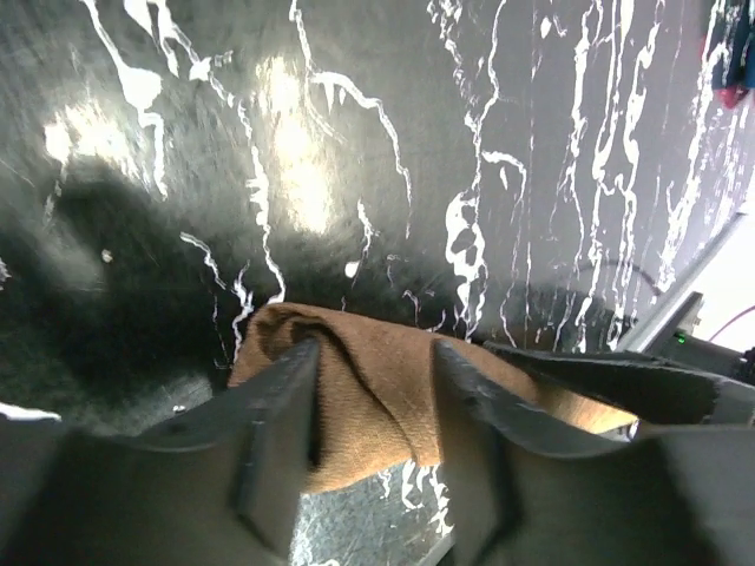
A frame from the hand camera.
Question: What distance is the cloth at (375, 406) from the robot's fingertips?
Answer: 1.9cm

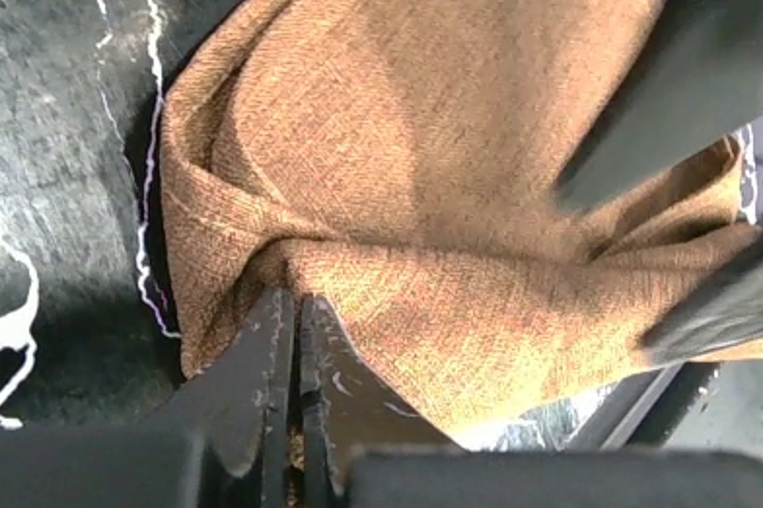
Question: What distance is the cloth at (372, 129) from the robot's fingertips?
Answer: 5.7cm

